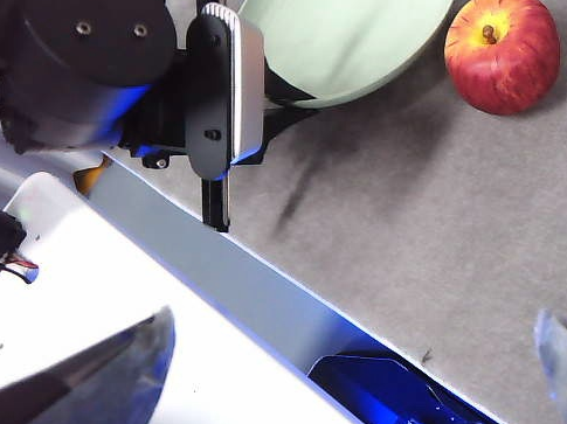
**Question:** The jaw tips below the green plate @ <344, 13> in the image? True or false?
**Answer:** True.

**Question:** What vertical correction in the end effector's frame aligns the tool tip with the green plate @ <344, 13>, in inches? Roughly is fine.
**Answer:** Move the gripper 3in up.

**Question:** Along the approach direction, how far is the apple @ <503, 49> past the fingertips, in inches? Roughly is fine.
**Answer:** Approximately 8in.

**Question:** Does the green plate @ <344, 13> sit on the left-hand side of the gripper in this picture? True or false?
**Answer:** True

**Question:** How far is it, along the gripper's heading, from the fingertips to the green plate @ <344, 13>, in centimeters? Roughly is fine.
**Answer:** Still 38cm.

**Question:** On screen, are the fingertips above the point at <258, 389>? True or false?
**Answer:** True.

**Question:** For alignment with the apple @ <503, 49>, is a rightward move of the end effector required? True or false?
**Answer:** True

